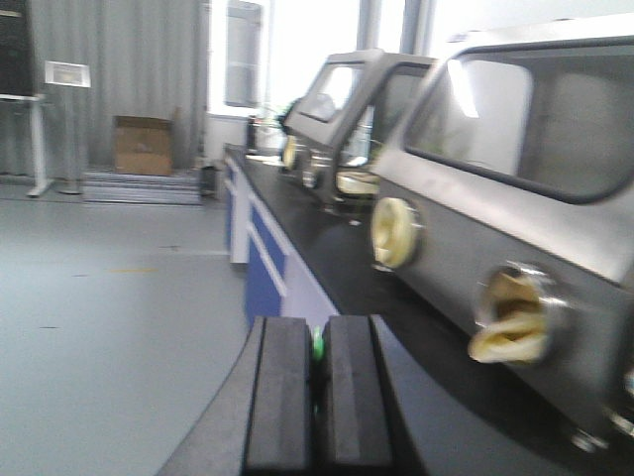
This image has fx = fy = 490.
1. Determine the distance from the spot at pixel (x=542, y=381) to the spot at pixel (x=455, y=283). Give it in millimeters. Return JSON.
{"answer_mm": 214}
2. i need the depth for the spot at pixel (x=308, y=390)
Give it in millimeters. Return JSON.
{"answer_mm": 92}
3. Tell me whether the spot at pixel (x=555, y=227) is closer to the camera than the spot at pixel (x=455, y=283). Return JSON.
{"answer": true}
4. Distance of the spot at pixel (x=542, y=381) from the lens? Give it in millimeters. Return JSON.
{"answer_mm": 646}
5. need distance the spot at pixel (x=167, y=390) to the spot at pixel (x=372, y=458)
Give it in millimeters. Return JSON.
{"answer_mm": 1905}
